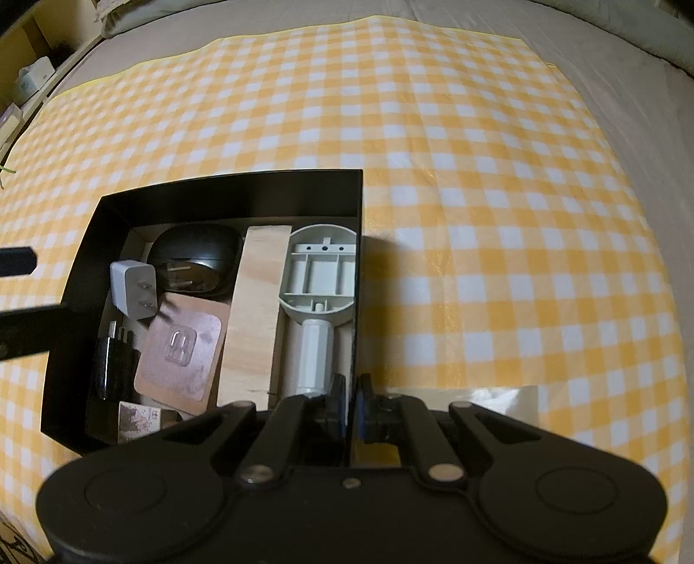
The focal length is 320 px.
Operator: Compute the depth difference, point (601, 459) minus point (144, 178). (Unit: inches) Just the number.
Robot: -8.8
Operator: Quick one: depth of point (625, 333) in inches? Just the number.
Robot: 7.5
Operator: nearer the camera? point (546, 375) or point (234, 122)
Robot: point (546, 375)
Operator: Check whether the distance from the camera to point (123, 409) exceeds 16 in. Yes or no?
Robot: no
